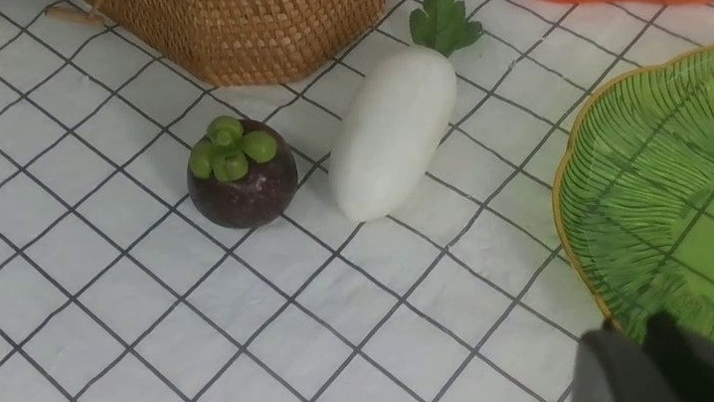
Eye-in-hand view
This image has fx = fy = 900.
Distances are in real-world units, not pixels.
How far would I have to move to get from the point at (298, 158) to the point at (446, 329) in a straight line?
=> The distance is about 5.8in.
Give me the range from the camera to the point at (245, 138).
=> Roughly 19.7in.
Find the real distance, not the image one, between the point at (598, 263) and the point at (348, 338).
=> It's about 5.8in.
Guess how far the point at (298, 158) is from the lens.
=> Estimated at 22.5in.
Is the point at (598, 263) nearer than 10in to the camera or not?
=> No
If you measured straight from the point at (453, 76) to the point at (245, 138) with a ruler, what would you get?
=> Close to 5.8in.
What's the camera depth reading for the point at (453, 76)?
=> 22.4in from the camera.
